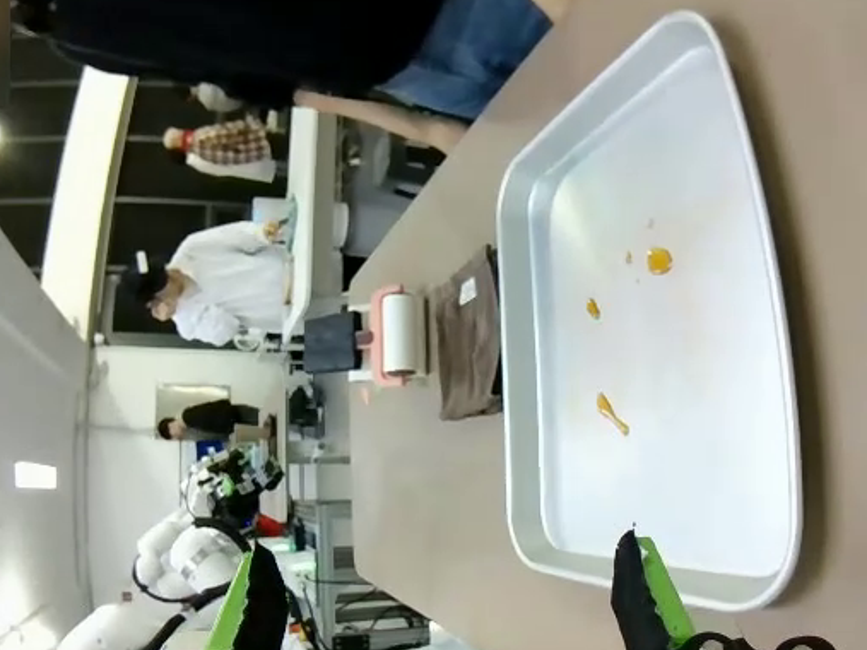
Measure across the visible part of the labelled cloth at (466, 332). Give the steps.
Actual size ≈ 16.3 cm
Opposite edges: (462, 267), (472, 414)
Size in the image = √((472 - 462)² + (414 - 267)²) = 147 px
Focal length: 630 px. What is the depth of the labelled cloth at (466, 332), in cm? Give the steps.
Depth = focal length · actual size / size in the image = 630 · 16.3 / 147 = 69.9 cm
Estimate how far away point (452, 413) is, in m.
0.705
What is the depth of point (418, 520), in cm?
83.8
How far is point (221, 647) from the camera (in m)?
0.107
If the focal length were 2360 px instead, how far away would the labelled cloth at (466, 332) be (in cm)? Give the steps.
Depth = focal length · actual size / size in the image = 2360 · 16.3 / 147 = 261.7 cm
